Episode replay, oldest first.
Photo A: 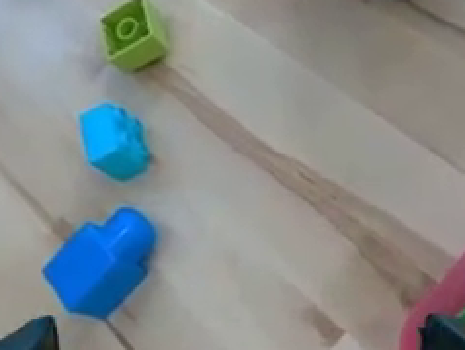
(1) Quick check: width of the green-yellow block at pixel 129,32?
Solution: The green-yellow block at pixel 129,32 is approximately 1.5in in width.
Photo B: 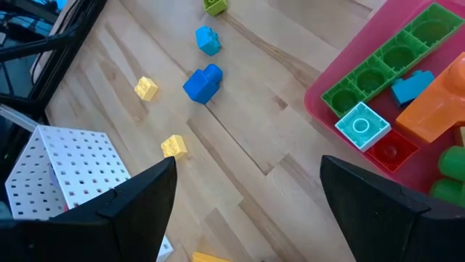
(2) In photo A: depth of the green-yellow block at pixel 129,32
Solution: The estimated depth of the green-yellow block at pixel 129,32 from the camera is 14.7in.
